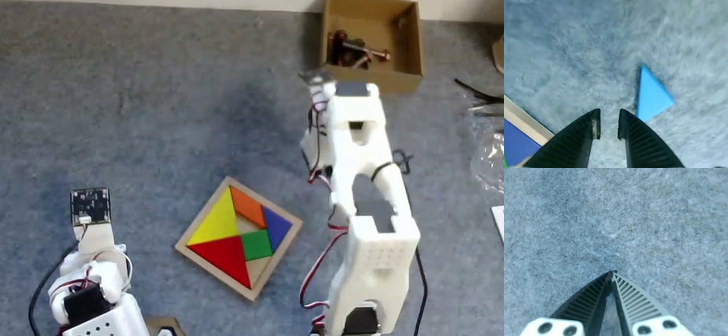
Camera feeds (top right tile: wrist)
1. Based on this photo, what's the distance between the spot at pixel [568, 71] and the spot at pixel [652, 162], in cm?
I get 8.2 cm.
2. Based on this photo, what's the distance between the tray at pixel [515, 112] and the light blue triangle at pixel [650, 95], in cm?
I get 10.3 cm.
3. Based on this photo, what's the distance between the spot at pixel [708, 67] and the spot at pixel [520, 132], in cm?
I get 14.9 cm.
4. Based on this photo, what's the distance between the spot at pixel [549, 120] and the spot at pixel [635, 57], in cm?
I get 8.8 cm.
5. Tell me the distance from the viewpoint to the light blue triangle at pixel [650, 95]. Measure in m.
0.129 m, roughly.
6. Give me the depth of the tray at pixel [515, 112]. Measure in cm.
The camera is 14.4 cm from the tray at pixel [515, 112].
